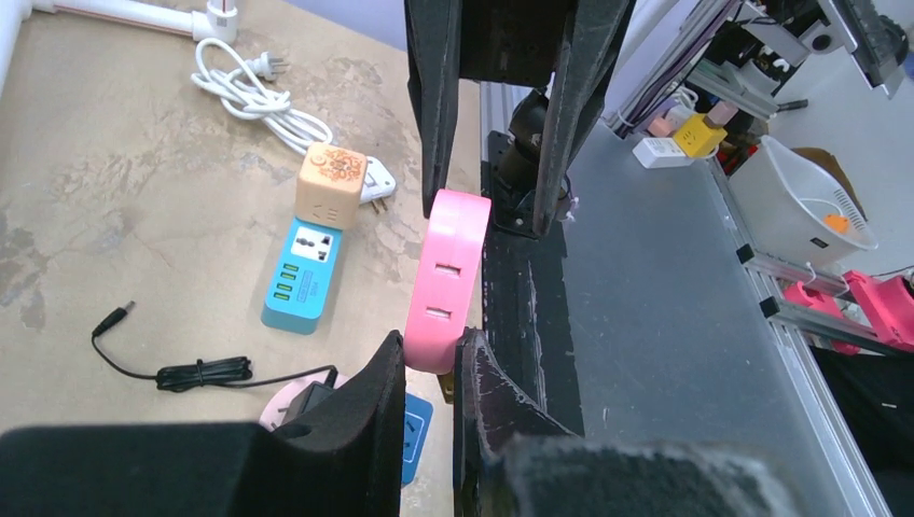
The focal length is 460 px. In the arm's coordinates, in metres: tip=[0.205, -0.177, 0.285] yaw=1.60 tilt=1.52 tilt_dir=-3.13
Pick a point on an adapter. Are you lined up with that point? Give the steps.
Adapter: at (303, 275)
Going straight down, the gripper lands at: (439, 338)
Error right in the picture ≈ -0.052 m
Error up in the picture ≈ 0.180 m
Picture right, in the arm's axes = (cos(yaw), sin(yaw)) = (cos(1.60), sin(1.60)) = (-0.029, 1.000)
Picture up, in the arm's axes = (-sin(yaw), cos(yaw)) = (-1.000, -0.029)
Move = error right * picture right + error up * picture up = -0.052 * (-0.029, 1.000) + 0.180 * (-1.000, -0.029) = (-0.178, -0.057) m
Goal = tip + move = (0.205, -0.177) + (-0.178, -0.057) = (0.027, -0.234) m
Distance to move = sqrt((-0.178)^2 + (-0.057)^2) = 0.187 m
Lined up (within 0.02 m)? 0.187 >= 0.02, so no
